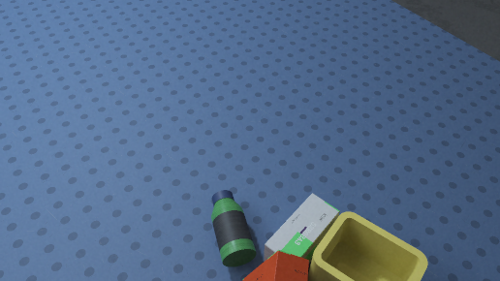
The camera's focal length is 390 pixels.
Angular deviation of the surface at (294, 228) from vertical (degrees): 90
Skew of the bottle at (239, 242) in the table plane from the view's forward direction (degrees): 14
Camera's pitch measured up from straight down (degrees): 43
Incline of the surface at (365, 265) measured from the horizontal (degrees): 0
